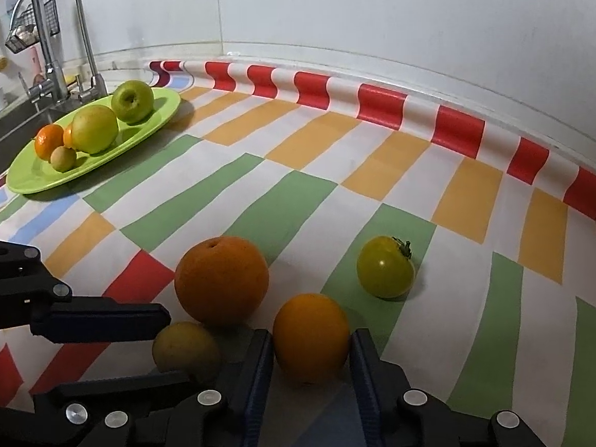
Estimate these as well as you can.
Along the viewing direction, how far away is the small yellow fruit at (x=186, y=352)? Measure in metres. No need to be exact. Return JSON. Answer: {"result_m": 0.11}
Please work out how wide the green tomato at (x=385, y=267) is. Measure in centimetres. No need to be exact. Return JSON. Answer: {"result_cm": 3}
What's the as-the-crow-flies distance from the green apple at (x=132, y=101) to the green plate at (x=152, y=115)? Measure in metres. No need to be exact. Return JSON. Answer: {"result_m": 0.03}
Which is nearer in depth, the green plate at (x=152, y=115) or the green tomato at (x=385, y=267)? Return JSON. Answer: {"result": "green tomato"}
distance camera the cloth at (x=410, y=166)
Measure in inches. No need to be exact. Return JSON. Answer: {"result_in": 9}
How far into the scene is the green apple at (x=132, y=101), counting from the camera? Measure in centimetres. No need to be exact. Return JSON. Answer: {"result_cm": 27}
